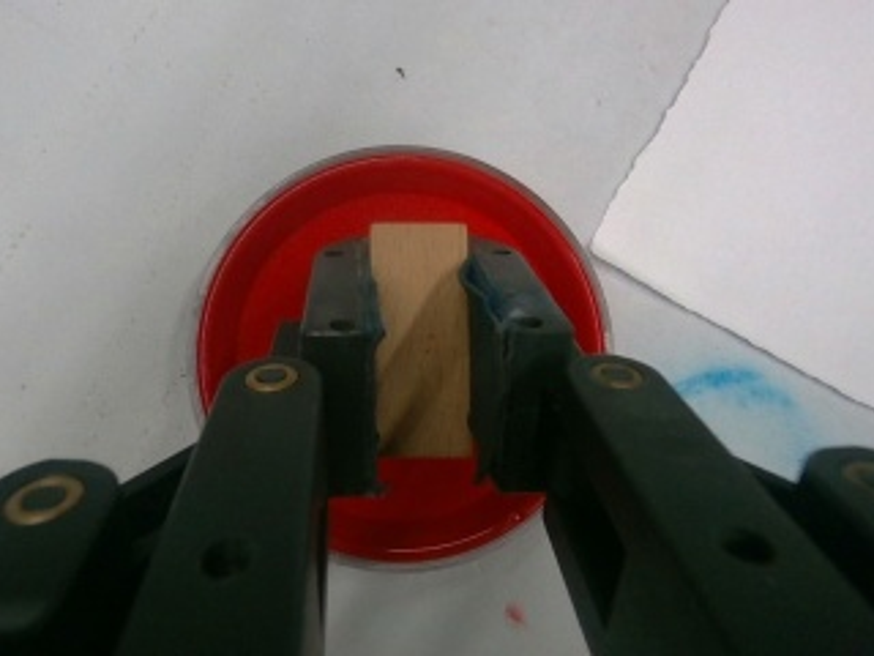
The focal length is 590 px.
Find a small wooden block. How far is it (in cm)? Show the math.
Pixel: (416, 250)
Edge pixels: (417, 224), (423, 453)
Apparent size = √((423 − 417)² + (453 − 224)²) = 229 px
Real size ≈ 3.8 cm
Depth = focal length × real size / apparent size = 590 × 3.8 / 229 = 9.8 cm
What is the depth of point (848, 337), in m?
0.12
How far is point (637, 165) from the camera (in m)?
0.12
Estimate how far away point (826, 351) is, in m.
0.12
